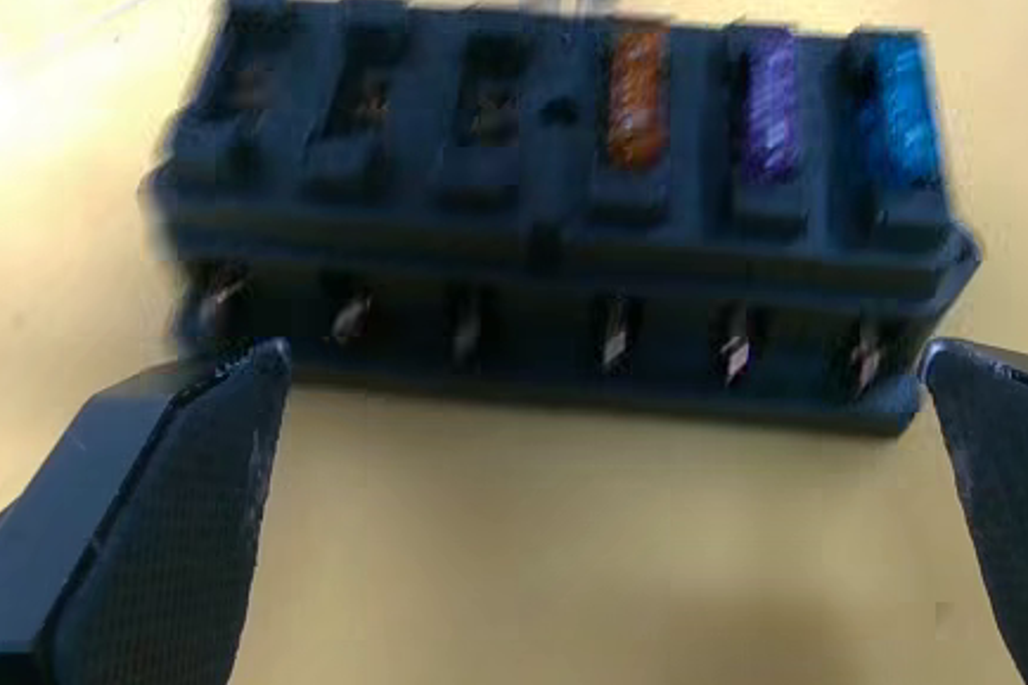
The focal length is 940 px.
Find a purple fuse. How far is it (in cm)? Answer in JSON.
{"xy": [768, 150], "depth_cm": 11.0}
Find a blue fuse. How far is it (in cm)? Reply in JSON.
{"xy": [901, 122], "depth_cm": 11.0}
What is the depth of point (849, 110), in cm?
11.8
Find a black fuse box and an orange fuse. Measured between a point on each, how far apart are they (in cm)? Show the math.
Black fuse box: pixel (389, 190), depth: about 11.3 cm
Orange fuse: pixel (638, 74), depth: about 11.7 cm
Difference across the image: about 3.4 cm
Depth difference = 11.7 - 11.3 = 0.4 cm
Distance = sqrt(difference across the image^2 + depth difference^2) = sqrt(3.4^2 + 0.4^2) = 3.4 cm
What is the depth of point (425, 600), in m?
0.112
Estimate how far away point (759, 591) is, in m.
0.113
